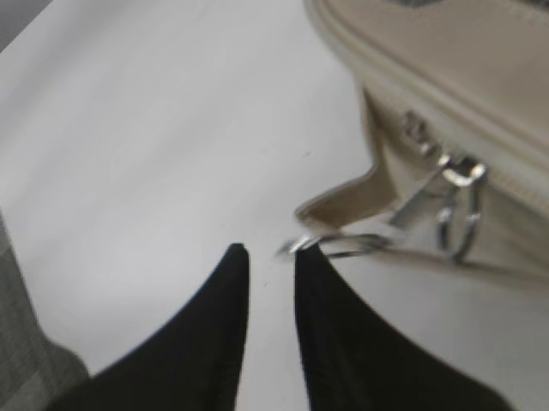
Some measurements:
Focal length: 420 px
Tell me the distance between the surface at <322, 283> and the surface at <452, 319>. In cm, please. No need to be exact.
Straight line: 8 cm.
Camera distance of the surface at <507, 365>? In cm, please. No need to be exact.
Somewhere near 14 cm.
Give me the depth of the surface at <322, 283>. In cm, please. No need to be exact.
It's 9 cm away.
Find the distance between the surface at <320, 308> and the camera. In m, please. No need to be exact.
I'd estimate 0.08 m.
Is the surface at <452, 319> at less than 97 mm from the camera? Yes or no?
no
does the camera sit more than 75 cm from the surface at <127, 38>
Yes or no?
no
